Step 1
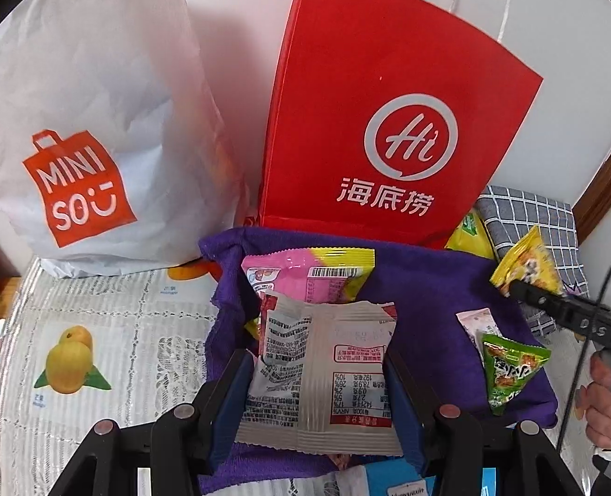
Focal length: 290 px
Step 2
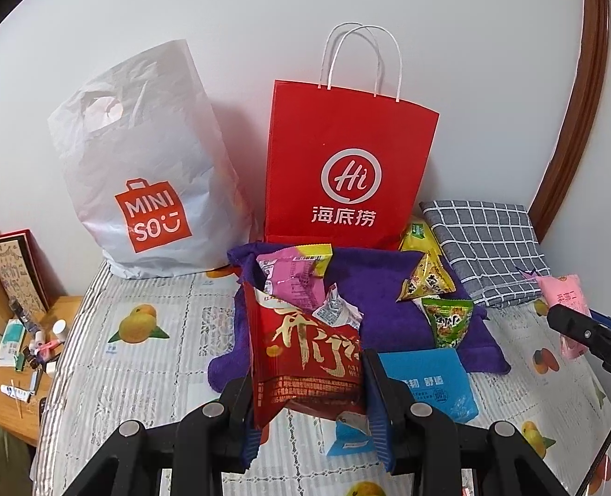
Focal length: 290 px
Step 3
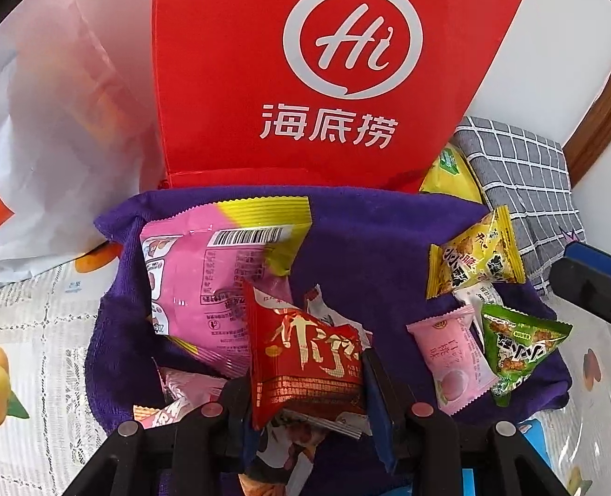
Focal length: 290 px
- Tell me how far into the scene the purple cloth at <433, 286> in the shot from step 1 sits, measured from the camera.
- 30.6 centimeters
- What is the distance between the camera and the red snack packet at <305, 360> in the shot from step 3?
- 8.9 centimeters
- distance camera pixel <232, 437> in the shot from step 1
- 7.2 centimeters
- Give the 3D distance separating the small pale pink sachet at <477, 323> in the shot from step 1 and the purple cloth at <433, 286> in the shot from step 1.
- 6.9 centimeters
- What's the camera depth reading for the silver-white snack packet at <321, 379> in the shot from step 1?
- 9.4 centimeters
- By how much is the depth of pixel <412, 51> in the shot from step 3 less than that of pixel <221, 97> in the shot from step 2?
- 24.6 centimeters
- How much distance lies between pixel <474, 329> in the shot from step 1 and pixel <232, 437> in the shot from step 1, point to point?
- 28.2 centimeters
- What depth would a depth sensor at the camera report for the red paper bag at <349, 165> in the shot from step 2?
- 37.1 centimeters
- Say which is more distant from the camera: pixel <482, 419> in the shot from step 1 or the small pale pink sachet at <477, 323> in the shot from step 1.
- The small pale pink sachet at <477, 323> in the shot from step 1
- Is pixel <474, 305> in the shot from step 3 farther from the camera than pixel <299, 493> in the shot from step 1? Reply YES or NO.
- YES
